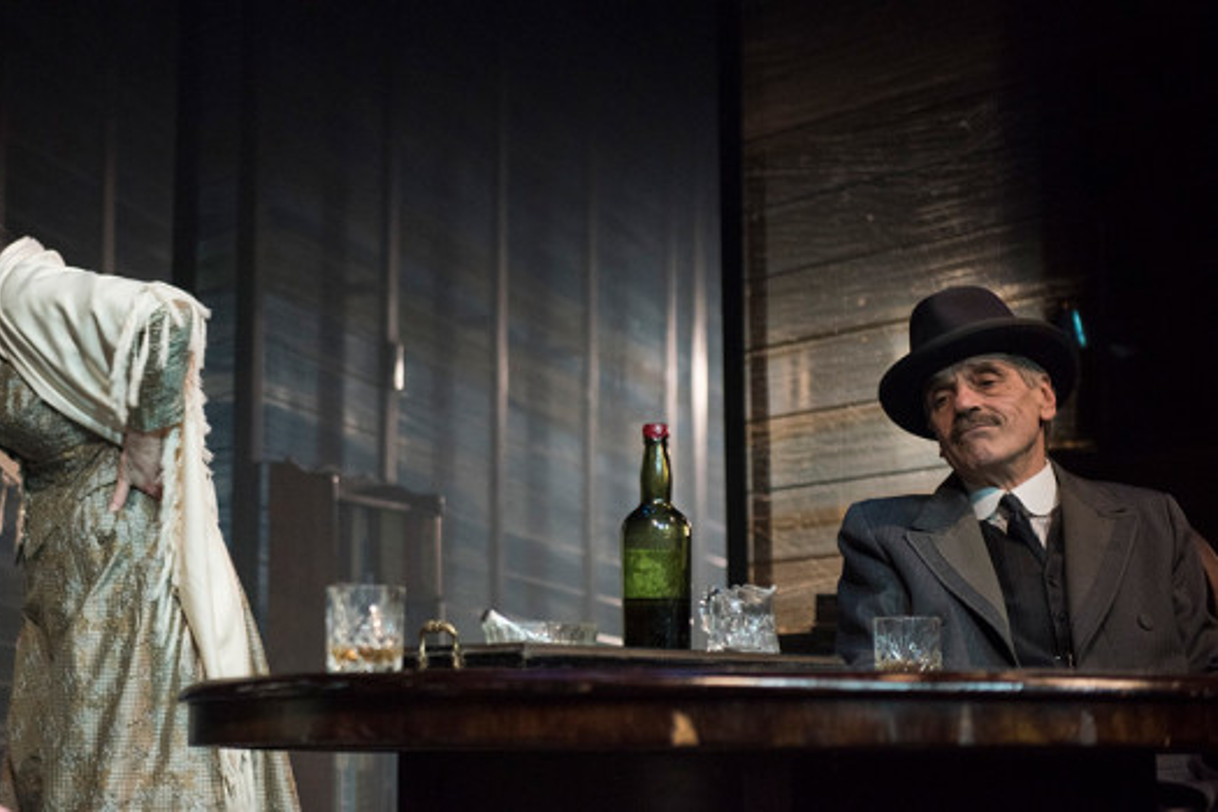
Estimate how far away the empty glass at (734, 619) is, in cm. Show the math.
Opposite edges: (699, 619), (776, 619)
Actual size ≈ 11.0 cm
Size in the image = 776 − 699 = 77 px
Focal length ≈ 4390 px
Distance = focal length × actual size / size in the image = 4390 × 11.0 / 77 = 627.1 cm
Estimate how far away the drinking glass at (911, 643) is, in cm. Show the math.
Opposite edges: (872, 643), (942, 643)
Actual size ≈ 9.5 cm
Size in the image = 942 − 872 = 70 px
Distance = focal length × actual size / size in the image = 4390 × 9.5 / 70 = 595.8 cm
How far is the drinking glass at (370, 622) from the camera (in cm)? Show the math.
Opposite edges: (365, 583), (365, 672)
Actual size ≈ 11.9 cm
Size in the image = 672 − 583 = 89 px
Distance = focal length × actual size / size in the image = 4390 × 11.9 / 89 = 587.0 cm
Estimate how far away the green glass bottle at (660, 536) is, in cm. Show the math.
Opposite edges: (656, 423), (655, 649)
Actual size ≈ 33.0 cm
Size in the image = √((656 − 655)² + (649 − 423)²) = 226 px
Distance = focal length × actual size / size in the image = 4390 × 33.0 / 226 = 641.0 cm
